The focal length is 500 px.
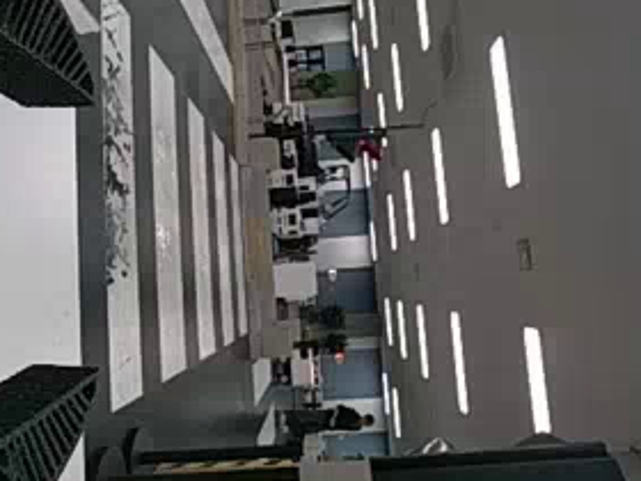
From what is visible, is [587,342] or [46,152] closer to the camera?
[46,152]

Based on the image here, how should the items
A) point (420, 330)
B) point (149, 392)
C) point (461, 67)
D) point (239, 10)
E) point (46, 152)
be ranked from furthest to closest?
1. point (420, 330)
2. point (239, 10)
3. point (461, 67)
4. point (149, 392)
5. point (46, 152)

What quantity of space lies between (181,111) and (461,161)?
3.302 m

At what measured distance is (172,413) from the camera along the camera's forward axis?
3.266 m

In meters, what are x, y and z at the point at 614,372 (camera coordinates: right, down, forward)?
(1.705, 0.768, 3.041)

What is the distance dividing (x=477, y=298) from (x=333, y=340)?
10158mm

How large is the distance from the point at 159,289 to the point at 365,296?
41.221 feet

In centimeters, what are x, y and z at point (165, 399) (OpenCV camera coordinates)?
(-100.2, 102.8, 314.5)

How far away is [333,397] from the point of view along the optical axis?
15.515 metres

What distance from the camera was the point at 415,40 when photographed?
770.7cm

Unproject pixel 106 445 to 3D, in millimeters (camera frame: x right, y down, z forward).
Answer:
(-1016, 972, 2281)

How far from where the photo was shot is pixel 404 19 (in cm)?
835.1

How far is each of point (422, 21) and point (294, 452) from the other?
20.197 ft

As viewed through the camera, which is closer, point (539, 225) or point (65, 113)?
point (65, 113)

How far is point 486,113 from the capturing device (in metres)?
4.860

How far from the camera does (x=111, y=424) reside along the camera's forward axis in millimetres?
2330

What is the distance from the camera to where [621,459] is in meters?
2.750

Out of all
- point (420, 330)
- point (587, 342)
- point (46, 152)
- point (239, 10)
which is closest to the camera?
point (46, 152)

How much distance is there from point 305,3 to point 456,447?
10907 mm

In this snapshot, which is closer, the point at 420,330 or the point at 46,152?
the point at 46,152

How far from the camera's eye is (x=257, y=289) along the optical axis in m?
7.141

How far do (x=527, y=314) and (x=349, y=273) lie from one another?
37.097 feet

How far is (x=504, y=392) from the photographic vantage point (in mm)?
4952
